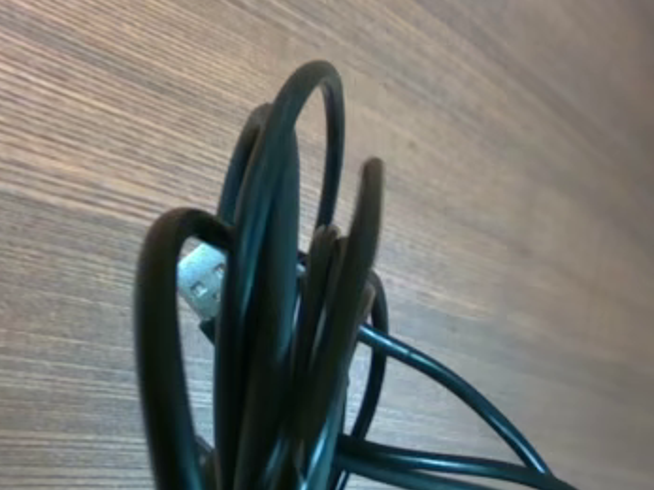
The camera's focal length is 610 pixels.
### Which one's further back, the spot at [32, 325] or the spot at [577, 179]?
The spot at [577, 179].

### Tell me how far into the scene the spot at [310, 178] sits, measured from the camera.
Approx. 28.0 centimetres.

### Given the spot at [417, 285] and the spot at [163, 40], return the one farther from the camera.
The spot at [417, 285].

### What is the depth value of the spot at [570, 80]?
Approx. 43.0 centimetres.

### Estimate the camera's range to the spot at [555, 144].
Approx. 42.0 centimetres.

